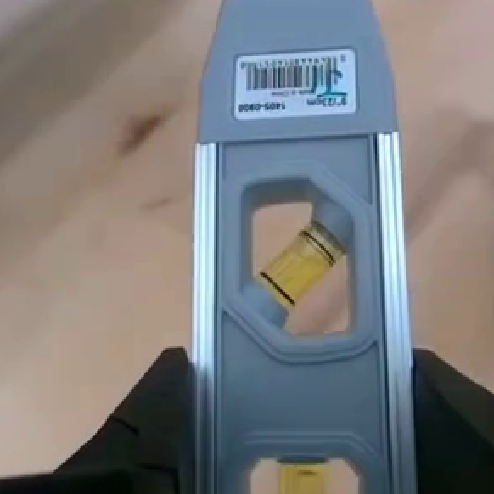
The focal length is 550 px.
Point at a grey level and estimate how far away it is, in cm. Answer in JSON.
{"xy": [306, 396], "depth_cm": 9.5}
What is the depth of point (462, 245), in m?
0.246
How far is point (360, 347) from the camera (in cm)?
9.5
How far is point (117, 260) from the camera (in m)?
0.245
